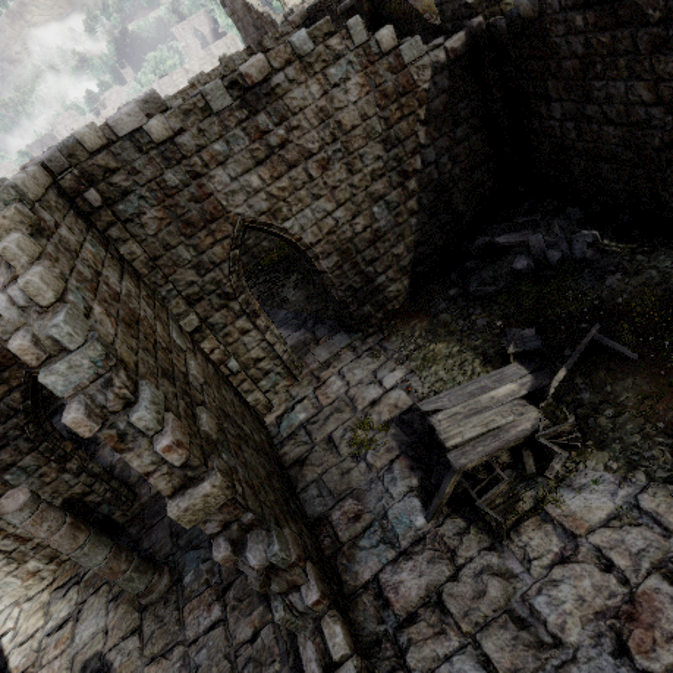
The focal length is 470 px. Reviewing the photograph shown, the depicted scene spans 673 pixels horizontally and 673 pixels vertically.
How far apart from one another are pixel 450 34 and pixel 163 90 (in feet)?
186

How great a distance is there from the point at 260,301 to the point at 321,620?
12550 millimetres

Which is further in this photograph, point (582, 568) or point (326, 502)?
point (326, 502)

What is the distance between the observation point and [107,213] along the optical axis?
9.14 meters

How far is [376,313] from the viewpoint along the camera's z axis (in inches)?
486

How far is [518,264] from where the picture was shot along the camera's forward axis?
32.5 ft

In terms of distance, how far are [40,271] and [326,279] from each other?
6564 millimetres

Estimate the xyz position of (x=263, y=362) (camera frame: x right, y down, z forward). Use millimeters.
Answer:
(-1736, 636, 11717)

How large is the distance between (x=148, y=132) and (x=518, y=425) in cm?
844

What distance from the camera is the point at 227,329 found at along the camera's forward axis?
11.1 metres

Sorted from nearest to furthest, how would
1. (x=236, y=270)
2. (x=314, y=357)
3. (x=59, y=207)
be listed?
(x=59, y=207) → (x=236, y=270) → (x=314, y=357)

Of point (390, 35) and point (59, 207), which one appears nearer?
point (59, 207)

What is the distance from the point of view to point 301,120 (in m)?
9.79

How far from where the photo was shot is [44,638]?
10.6m

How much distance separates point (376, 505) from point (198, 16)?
84.7m

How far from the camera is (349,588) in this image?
757 cm

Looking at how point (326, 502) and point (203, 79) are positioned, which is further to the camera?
point (203, 79)

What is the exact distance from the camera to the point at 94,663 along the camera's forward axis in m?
9.24

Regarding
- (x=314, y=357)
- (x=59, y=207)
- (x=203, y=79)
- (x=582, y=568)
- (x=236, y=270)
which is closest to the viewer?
(x=582, y=568)

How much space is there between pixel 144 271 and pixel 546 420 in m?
8.06

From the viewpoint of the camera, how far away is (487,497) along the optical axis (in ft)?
22.3

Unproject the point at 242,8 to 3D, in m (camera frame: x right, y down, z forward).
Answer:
(-5.06, -18.17, 26.29)

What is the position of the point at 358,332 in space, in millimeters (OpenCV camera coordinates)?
(630, -124, 12389)
